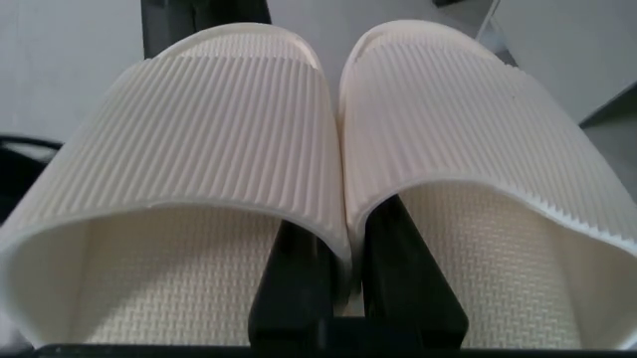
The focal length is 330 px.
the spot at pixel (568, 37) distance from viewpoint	46.4cm
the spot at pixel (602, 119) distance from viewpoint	53.3cm
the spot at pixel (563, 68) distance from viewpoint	50.7cm
